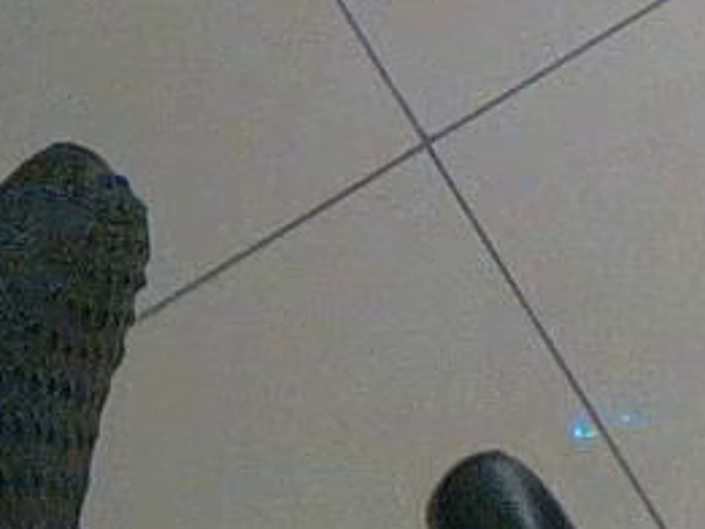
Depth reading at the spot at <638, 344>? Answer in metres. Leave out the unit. 0.650
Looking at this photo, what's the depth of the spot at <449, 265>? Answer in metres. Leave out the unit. 0.666
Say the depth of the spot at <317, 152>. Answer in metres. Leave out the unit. 0.694
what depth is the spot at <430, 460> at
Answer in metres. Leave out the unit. 0.661
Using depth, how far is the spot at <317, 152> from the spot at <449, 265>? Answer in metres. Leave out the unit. 0.111
